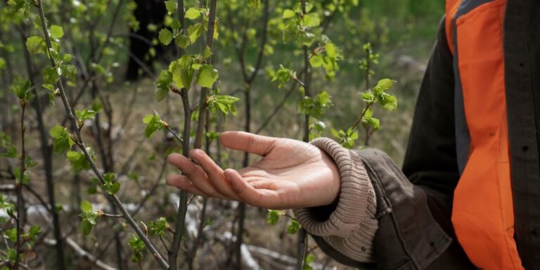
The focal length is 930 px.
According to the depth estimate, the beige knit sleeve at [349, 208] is 34.3 inches from the camera.
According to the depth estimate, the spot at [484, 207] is 35.2 inches from the camera.
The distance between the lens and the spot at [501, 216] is 34.9 inches.
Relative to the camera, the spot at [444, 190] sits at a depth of 40.0 inches.
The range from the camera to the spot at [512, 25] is 35.4 inches.
